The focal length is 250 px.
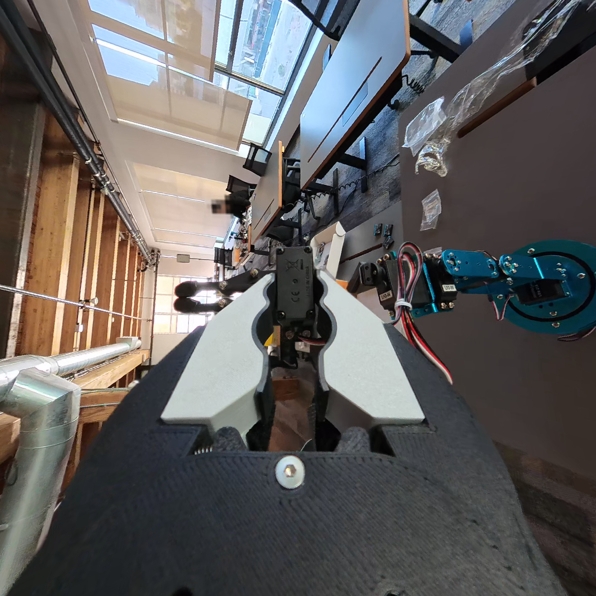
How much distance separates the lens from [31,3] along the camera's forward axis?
215.3 cm

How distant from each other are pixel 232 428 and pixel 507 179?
1.907ft

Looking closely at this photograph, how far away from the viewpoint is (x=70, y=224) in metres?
3.58

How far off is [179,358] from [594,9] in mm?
661

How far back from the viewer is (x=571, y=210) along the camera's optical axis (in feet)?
1.17

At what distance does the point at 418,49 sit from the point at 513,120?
90.72 inches

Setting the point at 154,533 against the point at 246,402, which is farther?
the point at 246,402

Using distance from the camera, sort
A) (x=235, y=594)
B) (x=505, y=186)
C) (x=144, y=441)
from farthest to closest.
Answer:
1. (x=505, y=186)
2. (x=144, y=441)
3. (x=235, y=594)

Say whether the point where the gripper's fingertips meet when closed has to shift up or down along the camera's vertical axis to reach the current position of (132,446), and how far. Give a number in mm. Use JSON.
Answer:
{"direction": "down", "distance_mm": 49}

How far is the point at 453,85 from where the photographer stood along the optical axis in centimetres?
53.0

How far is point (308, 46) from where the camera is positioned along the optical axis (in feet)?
10.28

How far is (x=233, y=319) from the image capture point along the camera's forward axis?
3.86 inches

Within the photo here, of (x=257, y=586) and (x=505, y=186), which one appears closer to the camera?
(x=257, y=586)

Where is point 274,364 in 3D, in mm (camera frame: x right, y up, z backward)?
(-267, -745, -2812)

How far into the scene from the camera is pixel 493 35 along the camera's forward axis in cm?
46.4

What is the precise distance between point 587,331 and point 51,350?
185.16 inches

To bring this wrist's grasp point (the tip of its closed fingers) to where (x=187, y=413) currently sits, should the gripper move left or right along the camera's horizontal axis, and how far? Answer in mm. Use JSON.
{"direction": "left", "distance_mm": 28}

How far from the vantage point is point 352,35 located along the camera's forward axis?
1617 mm

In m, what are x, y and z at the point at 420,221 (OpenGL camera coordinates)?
(0.290, 0.181, -0.592)

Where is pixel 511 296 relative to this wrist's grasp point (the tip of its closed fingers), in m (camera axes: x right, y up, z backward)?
(0.302, -0.013, -0.199)

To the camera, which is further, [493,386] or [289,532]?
[493,386]

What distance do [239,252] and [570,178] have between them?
14.649 feet

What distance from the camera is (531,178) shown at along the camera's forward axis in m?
0.40

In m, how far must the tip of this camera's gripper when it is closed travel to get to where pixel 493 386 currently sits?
0.48

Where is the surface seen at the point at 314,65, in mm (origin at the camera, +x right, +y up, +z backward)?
(214, 2942, -3162)

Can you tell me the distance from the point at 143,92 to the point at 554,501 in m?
5.69

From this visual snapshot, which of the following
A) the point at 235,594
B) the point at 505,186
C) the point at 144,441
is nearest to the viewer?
the point at 235,594
